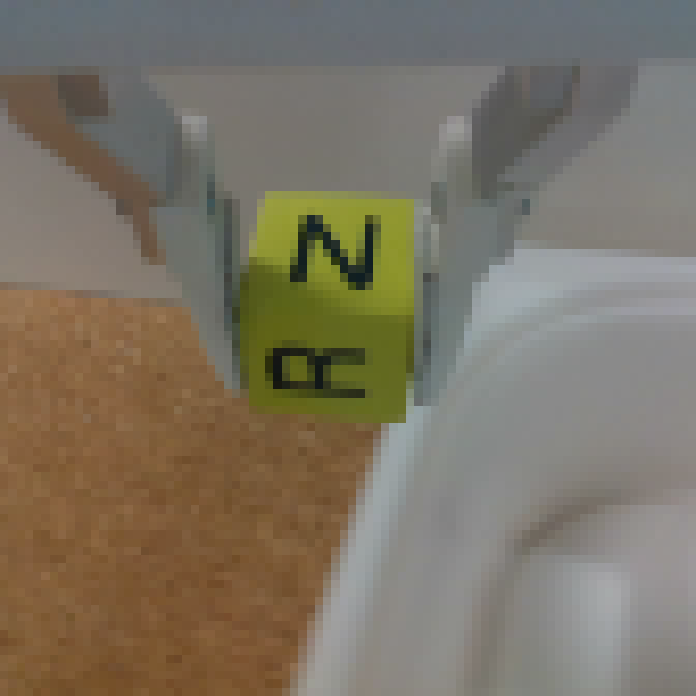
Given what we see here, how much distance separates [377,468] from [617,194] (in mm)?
231

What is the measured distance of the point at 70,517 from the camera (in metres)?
0.377

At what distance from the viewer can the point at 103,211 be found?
1.517 ft

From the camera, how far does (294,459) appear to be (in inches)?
15.16

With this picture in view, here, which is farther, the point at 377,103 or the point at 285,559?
the point at 377,103

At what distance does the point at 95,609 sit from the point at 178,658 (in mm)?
43

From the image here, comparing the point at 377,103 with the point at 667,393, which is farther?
the point at 377,103

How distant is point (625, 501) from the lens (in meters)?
0.348

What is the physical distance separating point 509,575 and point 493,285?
114 millimetres

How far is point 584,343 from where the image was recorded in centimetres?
29.7

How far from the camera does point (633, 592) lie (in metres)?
0.326

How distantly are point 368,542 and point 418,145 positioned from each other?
0.800ft

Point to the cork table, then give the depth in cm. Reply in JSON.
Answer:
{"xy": [128, 501], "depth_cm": 37.9}

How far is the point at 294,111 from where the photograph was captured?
42.9cm

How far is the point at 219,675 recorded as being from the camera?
31.7cm

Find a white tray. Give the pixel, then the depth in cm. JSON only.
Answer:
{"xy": [542, 542], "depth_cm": 34.3}

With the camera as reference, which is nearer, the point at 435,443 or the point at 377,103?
the point at 435,443

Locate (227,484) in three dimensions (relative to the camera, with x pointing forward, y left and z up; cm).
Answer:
(37.9, 5.6, -5.9)

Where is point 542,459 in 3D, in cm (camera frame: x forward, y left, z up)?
(32.1, -6.9, -4.1)
